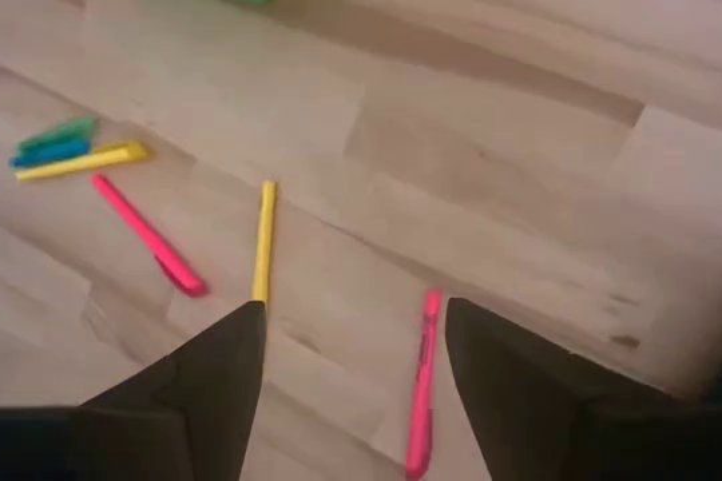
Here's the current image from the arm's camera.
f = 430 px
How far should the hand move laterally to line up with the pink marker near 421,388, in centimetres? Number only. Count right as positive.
6.1

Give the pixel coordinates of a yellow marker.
262,241

